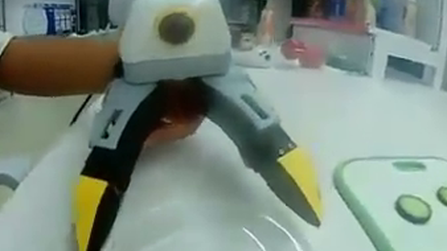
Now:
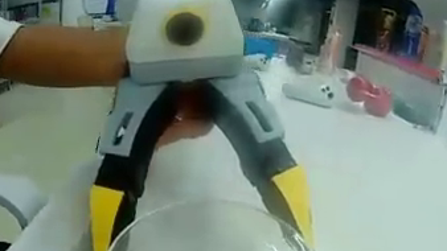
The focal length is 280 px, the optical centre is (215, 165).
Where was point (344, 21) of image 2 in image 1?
[279, 2]
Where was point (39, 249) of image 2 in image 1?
[61, 163]
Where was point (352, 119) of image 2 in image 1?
[291, 75]
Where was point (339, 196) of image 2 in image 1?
[281, 109]
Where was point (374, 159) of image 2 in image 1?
[310, 91]
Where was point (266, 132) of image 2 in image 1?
moved
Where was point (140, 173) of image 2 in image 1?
moved
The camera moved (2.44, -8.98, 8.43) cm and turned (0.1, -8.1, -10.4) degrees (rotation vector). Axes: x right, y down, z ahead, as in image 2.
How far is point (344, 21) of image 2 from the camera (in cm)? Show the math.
Same point in image 1: (279, 2)
Lens distortion: too large to triangulate
Estimated depth ≈ 588.2 cm
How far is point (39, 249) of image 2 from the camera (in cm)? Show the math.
Same point in image 1: (61, 163)
Lens distortion: too large to triangulate
Estimated depth ≈ 17.6 cm
